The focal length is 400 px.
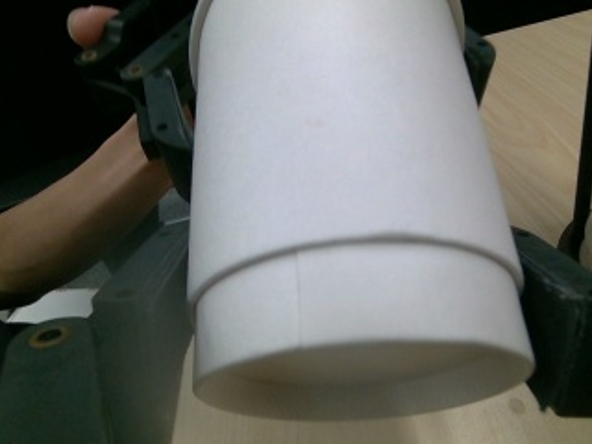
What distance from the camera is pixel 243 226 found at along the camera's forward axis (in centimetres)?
6.6

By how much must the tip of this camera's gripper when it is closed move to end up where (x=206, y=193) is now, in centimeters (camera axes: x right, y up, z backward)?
(-2.7, 1.4, 3.8)

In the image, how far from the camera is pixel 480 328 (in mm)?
59

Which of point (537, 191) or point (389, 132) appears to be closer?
point (389, 132)

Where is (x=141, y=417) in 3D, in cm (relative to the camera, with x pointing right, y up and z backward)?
(-2.4, -3.1, -6.3)

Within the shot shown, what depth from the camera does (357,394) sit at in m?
0.086

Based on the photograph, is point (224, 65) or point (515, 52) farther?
point (515, 52)

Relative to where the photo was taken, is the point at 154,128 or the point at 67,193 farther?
the point at 67,193

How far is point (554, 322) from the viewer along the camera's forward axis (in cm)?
7.1

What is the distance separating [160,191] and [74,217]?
65mm

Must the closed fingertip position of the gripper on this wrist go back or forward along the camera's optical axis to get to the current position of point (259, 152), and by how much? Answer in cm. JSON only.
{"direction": "back", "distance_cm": 4.3}

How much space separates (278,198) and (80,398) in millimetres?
39

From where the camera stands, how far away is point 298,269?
60mm

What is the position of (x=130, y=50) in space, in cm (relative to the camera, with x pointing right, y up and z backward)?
(-5.9, 6.1, -14.2)

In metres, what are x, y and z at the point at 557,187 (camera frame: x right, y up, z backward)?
(0.165, 0.022, -0.249)

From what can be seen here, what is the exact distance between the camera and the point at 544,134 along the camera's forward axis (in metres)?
0.293

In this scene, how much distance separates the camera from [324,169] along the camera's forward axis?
6.5 cm

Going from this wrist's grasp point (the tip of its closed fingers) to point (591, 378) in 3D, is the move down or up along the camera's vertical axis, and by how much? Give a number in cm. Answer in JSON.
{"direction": "down", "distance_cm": 1.9}

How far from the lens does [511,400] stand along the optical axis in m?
0.163

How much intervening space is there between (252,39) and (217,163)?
0.026 metres

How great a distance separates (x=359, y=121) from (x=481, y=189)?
25mm

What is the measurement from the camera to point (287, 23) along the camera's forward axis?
0.076 metres

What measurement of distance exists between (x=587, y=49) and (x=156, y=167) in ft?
1.334

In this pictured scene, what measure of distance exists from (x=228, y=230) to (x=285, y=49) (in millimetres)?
36

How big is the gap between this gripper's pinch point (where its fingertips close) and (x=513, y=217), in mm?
175

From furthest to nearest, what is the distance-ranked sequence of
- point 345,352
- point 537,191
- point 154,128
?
point 537,191, point 154,128, point 345,352

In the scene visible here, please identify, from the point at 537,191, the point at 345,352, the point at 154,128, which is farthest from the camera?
the point at 537,191
